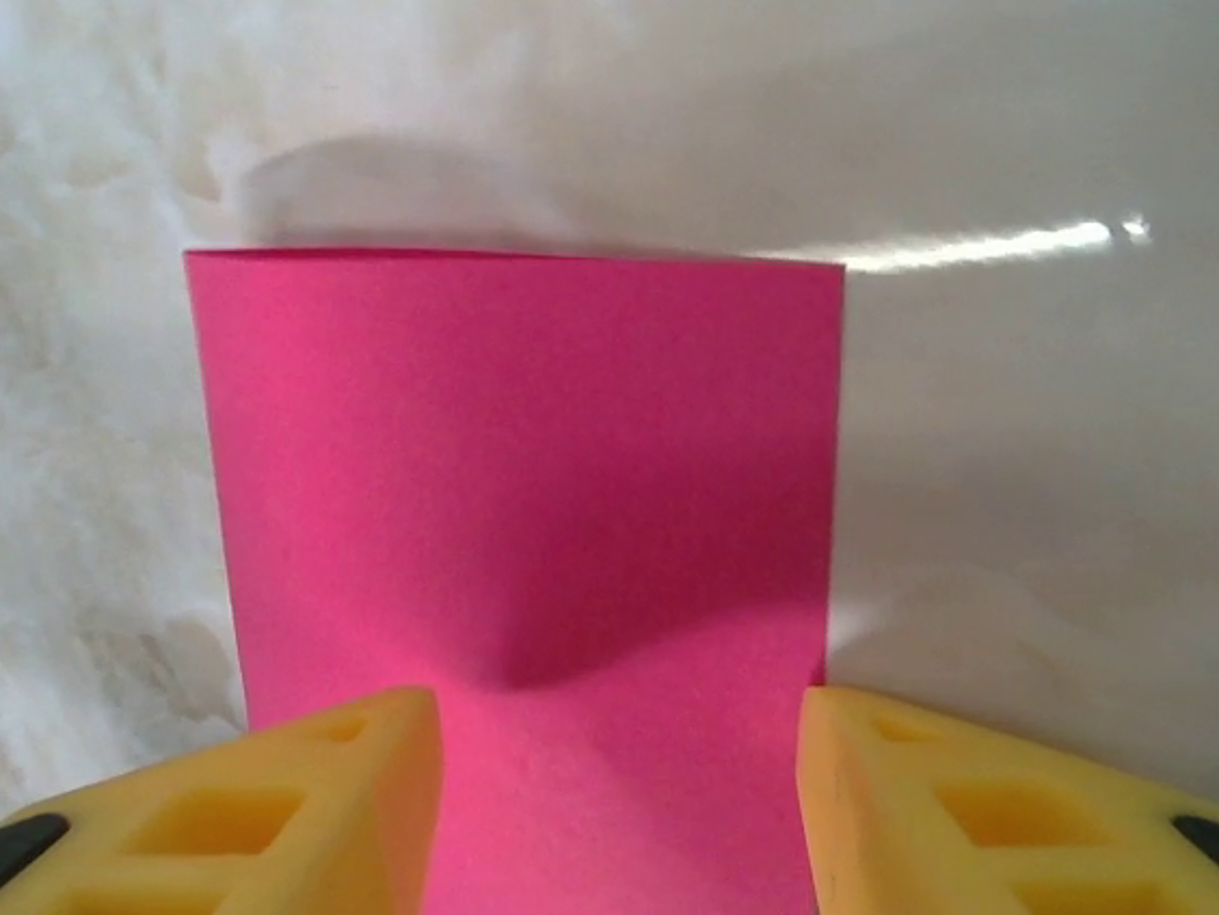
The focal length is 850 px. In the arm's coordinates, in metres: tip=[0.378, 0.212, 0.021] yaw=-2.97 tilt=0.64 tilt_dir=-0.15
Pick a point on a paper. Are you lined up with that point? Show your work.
Paper: at (519, 461)
Where the gripper would land, going straight down: (671, 682)
Gap right in the picture ≈ -0.021 m
Gap up in the picture ≈ 0.025 m
Picture right, in the arm's axes = (cos(yaw), sin(yaw)) = (cos(-2.97), sin(-2.97)) = (-0.985, -0.171)
Picture up, in the arm's axes = (-sin(yaw), cos(yaw)) = (0.171, -0.985)
Move = gap right × picture right + gap up × picture up = -0.021 × (-0.985, -0.171) + 0.025 × (0.171, -0.985) = (0.025, -0.021) m
Target = tip + move = (0.378, 0.212) + (0.025, -0.021) = (0.403, 0.191) m
Distance to move = √(0.025² + (-0.021)²) = 0.033 m
Lined up (within 0.02 m)? 0.033 ≥ 0.02, so no
